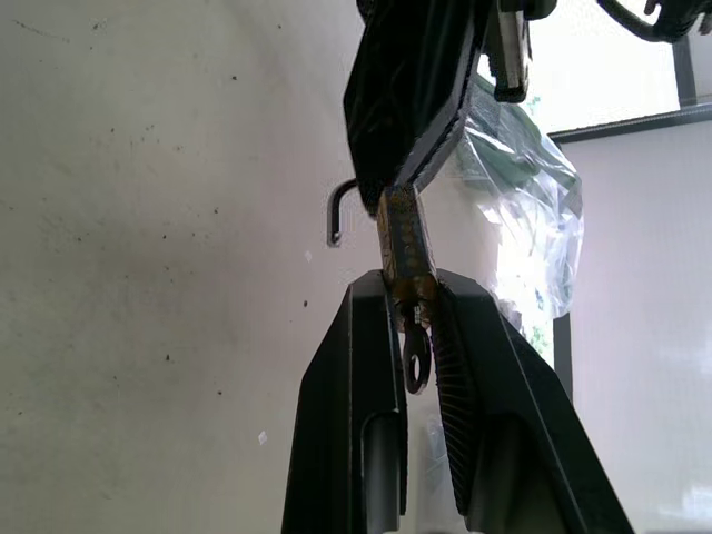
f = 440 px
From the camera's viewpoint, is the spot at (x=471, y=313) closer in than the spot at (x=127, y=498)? yes
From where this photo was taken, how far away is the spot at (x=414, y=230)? about 93 mm
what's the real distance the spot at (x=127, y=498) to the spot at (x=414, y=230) about 129 mm
